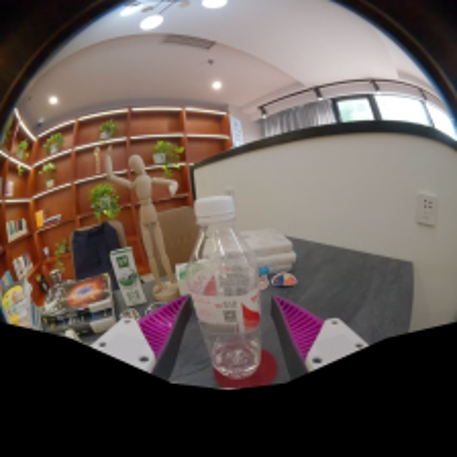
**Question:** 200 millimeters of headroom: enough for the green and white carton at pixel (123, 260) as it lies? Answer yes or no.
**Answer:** Yes

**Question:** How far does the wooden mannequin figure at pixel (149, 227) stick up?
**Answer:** About 312 millimeters

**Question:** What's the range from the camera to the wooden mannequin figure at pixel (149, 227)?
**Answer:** About 357 millimeters

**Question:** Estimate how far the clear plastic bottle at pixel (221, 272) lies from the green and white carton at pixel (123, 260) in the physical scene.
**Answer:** About 294 millimeters

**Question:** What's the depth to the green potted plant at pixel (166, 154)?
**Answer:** About 2036 millimeters

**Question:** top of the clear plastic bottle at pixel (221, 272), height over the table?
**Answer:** About 223 millimeters

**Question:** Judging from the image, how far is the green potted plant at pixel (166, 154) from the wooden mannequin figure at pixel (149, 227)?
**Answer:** About 2024 millimeters

